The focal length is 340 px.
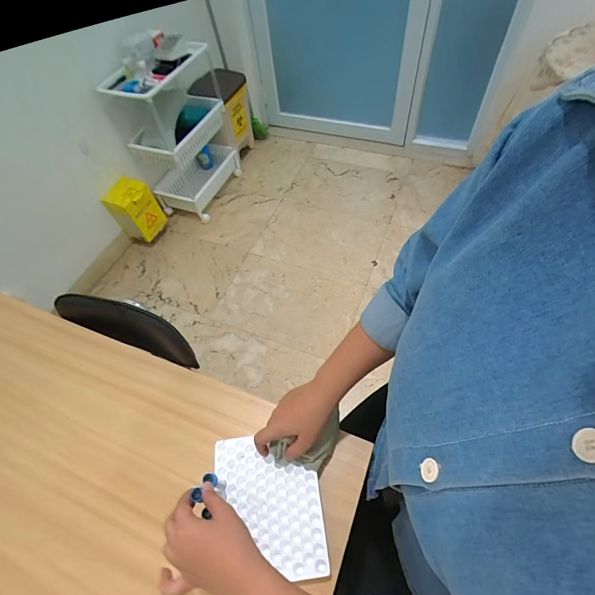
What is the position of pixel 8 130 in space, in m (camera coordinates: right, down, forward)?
(-1.179, -0.679, 1.400)

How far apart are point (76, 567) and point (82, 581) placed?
2.0cm

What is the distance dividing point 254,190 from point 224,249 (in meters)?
0.440

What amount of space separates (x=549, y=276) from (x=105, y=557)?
23.85 inches

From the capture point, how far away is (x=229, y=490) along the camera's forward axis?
48.1 centimetres

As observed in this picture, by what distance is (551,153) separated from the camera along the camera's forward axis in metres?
0.191

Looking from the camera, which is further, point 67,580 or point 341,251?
point 341,251

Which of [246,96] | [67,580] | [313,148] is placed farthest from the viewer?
[313,148]

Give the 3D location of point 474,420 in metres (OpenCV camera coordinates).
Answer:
(0.111, 0.077, 0.215)

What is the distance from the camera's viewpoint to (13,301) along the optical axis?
0.699m

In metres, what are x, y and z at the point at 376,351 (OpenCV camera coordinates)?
(0.099, 0.067, 0.428)

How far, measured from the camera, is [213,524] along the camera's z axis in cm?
35.1

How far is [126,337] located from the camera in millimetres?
692

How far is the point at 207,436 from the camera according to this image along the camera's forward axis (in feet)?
1.767

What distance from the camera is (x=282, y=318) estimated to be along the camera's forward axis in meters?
1.471

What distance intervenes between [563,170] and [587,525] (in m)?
0.172

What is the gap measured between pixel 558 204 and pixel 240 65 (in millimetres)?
2163

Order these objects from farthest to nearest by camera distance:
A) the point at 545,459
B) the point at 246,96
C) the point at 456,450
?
the point at 246,96, the point at 456,450, the point at 545,459

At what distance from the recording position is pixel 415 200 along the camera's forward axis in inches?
66.99

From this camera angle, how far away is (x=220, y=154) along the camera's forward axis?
6.139ft

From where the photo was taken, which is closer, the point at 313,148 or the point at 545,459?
the point at 545,459

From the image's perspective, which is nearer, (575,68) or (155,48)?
(575,68)

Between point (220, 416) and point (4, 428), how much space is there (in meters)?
0.363
